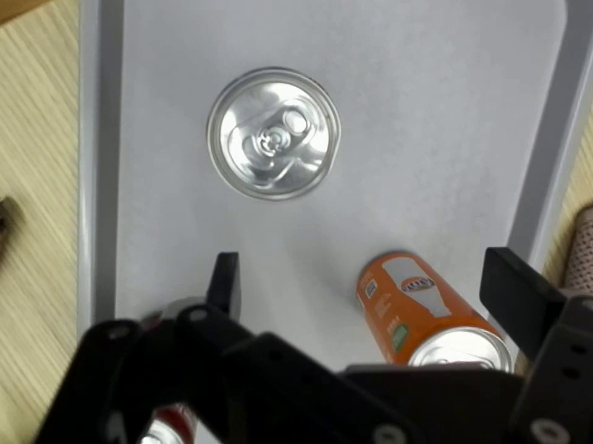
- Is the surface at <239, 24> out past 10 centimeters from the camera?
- yes
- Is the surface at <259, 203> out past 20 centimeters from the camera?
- yes
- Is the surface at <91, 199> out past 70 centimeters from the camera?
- no
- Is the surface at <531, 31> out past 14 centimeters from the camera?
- yes
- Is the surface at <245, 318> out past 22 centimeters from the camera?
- yes
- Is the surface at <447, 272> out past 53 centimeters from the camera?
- no
